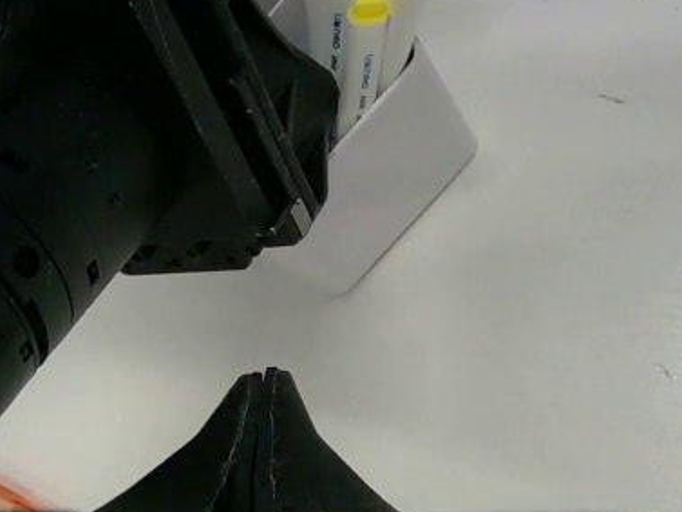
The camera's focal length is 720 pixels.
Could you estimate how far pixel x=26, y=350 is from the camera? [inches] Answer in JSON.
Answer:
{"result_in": 5.0}
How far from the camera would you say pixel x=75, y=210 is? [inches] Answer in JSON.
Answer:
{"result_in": 5.4}
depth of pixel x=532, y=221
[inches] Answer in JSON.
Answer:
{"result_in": 11.1}
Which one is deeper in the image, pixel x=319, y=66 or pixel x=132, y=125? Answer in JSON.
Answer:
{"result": "pixel x=319, y=66"}
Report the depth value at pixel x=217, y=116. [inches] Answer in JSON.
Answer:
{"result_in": 6.3}
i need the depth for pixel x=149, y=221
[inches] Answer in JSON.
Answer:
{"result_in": 6.4}
